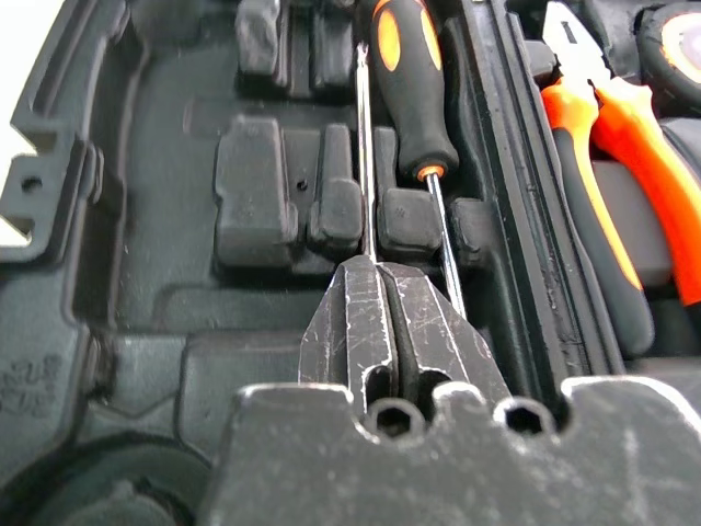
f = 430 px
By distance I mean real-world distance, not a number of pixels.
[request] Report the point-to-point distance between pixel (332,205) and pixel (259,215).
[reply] 2.1 centimetres
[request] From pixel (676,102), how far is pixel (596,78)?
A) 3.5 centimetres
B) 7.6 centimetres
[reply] A
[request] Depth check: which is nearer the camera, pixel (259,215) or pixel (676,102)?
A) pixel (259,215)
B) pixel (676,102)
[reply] A
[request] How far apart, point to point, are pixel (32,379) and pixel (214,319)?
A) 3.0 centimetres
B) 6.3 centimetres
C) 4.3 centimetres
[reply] C
